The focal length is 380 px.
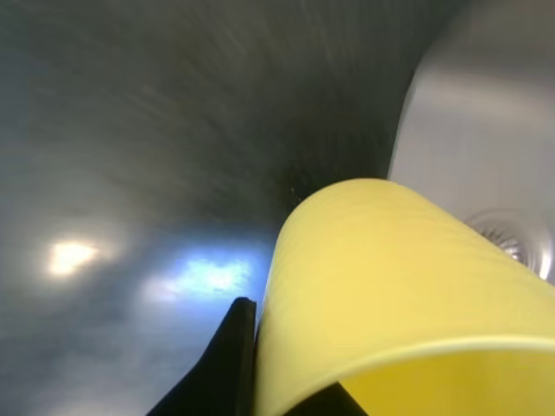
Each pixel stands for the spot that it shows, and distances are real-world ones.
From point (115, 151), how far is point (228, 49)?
0.071 m

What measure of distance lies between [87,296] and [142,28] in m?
0.129

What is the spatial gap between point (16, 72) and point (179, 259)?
0.112 meters

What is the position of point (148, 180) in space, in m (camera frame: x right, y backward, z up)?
(-0.061, -0.173, 0.013)

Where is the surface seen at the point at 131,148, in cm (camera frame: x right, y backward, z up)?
(-6.8, -16.9, 2.8)

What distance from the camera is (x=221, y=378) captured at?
0.219 ft

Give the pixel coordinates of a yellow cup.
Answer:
(400, 289)

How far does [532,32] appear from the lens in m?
0.197

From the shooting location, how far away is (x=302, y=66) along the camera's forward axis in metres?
0.178

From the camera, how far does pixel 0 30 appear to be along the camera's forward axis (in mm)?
151

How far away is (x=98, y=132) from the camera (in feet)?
0.543

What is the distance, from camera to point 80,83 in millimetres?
161

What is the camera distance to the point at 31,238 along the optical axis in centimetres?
16.6

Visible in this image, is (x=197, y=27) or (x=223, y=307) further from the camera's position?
(x=223, y=307)

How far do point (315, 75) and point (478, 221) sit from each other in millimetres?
116

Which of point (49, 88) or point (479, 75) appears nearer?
point (49, 88)

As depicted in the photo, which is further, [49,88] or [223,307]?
[223,307]

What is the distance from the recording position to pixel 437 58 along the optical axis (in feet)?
0.624
